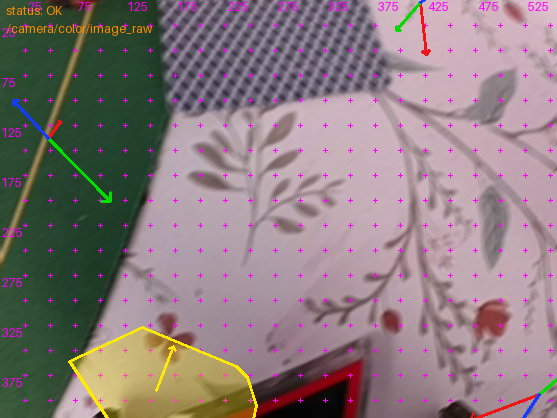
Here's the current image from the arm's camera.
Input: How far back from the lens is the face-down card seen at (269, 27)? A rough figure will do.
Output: Approximately 11 cm.
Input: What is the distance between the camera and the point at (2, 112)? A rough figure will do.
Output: Approximately 10 cm.
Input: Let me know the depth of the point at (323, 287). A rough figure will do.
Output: Approximately 10 cm.
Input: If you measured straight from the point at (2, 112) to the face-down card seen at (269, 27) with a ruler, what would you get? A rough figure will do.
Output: Approximately 9 cm.
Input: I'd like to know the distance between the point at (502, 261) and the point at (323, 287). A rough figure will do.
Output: Approximately 5 cm.
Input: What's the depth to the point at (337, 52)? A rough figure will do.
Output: Approximately 11 cm.
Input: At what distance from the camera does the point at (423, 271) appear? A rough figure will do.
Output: Approximately 10 cm.
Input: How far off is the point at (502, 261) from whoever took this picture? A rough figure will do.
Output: Approximately 10 cm.
